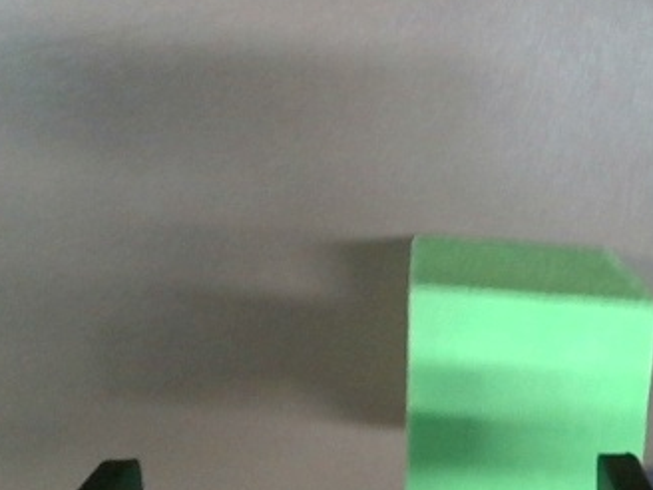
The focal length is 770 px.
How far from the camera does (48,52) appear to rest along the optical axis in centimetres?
23.9

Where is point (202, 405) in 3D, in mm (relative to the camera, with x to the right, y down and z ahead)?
(-39, 51, 258)

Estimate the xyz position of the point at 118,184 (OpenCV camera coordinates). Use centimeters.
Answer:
(-6.3, -1.9, 24.5)

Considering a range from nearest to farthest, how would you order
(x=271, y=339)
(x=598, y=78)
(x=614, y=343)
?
(x=614, y=343) → (x=598, y=78) → (x=271, y=339)

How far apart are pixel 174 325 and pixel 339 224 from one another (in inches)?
2.44

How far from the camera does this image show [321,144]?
0.770 ft

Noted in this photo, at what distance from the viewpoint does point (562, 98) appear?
223mm

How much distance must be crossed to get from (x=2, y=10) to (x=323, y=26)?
3.78 inches

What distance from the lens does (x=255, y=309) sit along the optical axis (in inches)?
9.79

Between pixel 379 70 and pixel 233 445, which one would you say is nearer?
pixel 379 70

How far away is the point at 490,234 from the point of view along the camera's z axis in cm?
23.5

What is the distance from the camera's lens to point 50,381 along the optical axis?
0.859ft

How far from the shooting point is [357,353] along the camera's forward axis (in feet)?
0.81

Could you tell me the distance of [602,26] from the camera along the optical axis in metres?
0.22

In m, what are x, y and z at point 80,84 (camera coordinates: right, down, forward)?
(-0.073, -0.049, 0.240)

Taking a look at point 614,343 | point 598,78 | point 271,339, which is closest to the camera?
point 614,343

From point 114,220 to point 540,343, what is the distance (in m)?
0.14

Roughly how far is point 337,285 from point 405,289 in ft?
0.07

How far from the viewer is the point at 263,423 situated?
0.26 m

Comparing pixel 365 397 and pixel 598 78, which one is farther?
pixel 365 397

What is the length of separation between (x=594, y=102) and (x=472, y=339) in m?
0.09
